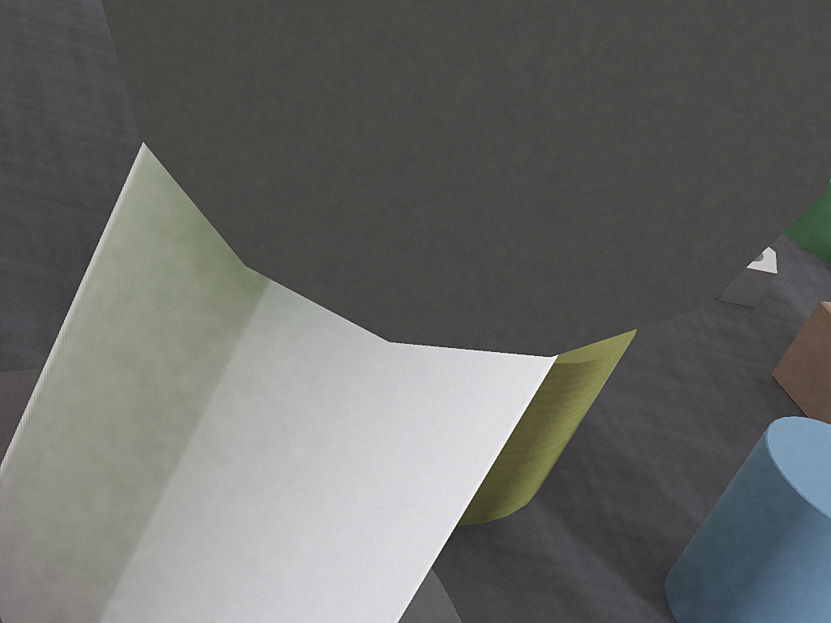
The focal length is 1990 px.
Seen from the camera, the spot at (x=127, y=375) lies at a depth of 0.282 m.
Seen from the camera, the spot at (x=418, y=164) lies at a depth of 0.236 m.
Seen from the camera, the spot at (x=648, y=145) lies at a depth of 0.230 m.
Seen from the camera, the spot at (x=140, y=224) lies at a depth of 0.281 m.
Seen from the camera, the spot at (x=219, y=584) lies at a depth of 0.288 m.
